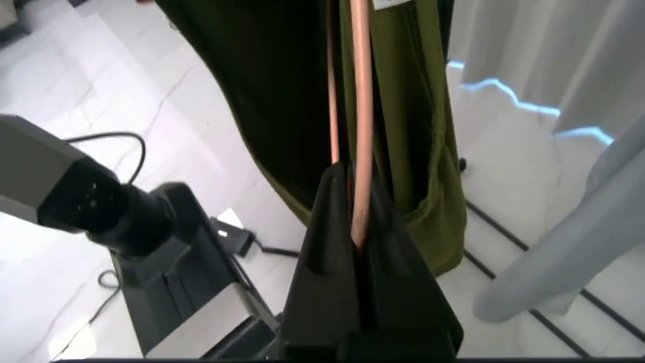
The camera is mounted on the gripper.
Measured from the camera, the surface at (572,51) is 1.05 m away.
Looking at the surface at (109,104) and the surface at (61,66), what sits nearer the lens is the surface at (109,104).
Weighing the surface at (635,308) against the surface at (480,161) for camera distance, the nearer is the surface at (635,308).
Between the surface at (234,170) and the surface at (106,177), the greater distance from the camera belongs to the surface at (234,170).
